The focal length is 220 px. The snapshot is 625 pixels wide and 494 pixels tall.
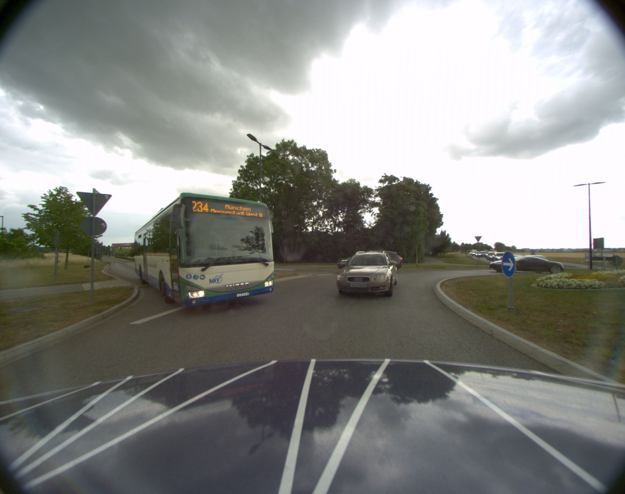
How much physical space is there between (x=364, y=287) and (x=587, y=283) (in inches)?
228

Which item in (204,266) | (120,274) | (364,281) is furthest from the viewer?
(120,274)

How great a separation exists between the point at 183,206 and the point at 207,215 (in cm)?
56

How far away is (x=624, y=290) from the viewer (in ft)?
16.1

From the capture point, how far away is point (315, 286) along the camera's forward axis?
32.0 feet

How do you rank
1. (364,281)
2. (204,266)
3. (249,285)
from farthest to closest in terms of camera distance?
(364,281) → (249,285) → (204,266)

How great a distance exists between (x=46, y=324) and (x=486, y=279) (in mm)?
15503

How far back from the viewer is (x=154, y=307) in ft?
22.6

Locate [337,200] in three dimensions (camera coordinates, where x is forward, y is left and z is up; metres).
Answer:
(33.12, -3.67, 7.42)

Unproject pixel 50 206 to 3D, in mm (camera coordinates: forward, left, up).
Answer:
(14841, 17760, 2903)

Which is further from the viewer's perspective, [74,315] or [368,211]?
[368,211]

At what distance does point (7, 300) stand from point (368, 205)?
38.7 meters

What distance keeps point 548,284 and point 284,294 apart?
827cm

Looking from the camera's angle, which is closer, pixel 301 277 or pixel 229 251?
pixel 229 251

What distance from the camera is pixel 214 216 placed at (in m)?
5.56

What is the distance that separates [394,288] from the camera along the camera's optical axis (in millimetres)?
8699

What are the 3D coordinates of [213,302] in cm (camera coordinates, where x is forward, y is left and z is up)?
(519, 236, -125)

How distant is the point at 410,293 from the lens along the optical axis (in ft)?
25.5

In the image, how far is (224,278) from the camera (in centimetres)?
542

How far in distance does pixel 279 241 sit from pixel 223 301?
23.4 m

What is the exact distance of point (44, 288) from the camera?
10.8 meters

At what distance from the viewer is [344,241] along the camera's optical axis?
98.1 feet

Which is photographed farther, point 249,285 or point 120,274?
point 120,274
